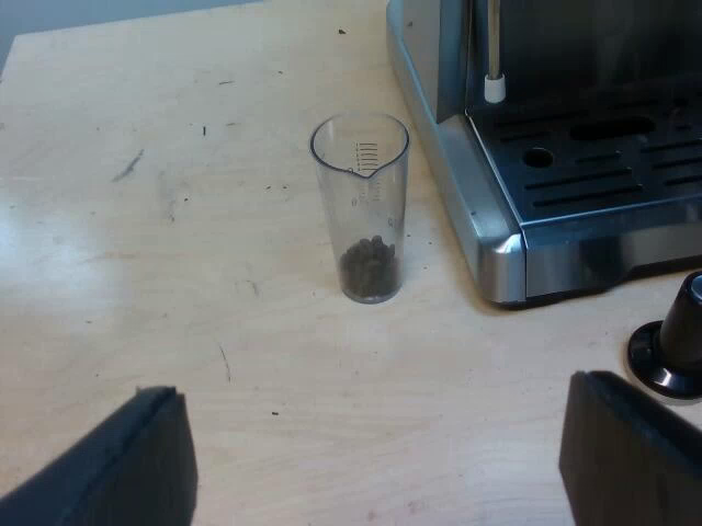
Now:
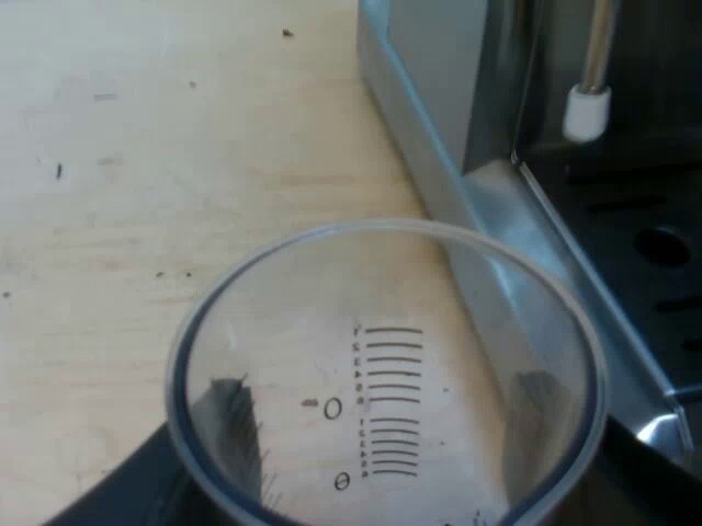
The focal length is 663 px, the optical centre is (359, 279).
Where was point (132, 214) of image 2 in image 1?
[249, 155]
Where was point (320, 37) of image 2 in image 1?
[363, 34]
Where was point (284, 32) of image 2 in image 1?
[339, 31]
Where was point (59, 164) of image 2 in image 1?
[204, 127]
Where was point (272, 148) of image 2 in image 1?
[331, 112]
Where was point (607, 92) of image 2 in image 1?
[502, 78]
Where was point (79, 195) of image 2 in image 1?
[218, 145]
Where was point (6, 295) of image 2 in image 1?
[185, 200]
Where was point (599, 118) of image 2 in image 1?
[500, 92]
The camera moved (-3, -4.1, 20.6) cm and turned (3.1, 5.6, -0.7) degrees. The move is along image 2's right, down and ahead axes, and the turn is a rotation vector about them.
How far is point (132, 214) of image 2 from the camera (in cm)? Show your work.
In image 1: (249, 155)
Lens distortion: small
Corrected for the turn = (249, 155) rotated by (-3.1, -5.6, 0.7) degrees = (184, 188)
Parallax in x = 184 - 132 = 52 px
Pixels from centre = 184 - 359 = -175 px
Depth = (focal length * move right - pixels from centre * move ahead) / parallax = (663 * (-3) - (-175) * 20.6) / 52 = (-1989 - (-3605)) / 52 = 1616 / 52 = 31.1 cm
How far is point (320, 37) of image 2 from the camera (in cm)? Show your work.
In image 1: (363, 34)
Lens distortion: small
Corrected for the turn = (363, 34) rotated by (-3.1, -5.6, 0.7) degrees = (301, 73)
Parallax in y = 73 - 37 = 36 px
Pixels from centre = 73 - 279 = -206 px
Depth = (focal length * move down - pixels from centre * move ahead) / parallax = (663 * (-4.1) - (-206) * 20.6) / 36 = (-2718.3 - (-4243.6)) / 36 = 1525.3 / 36 = 42.4 cm
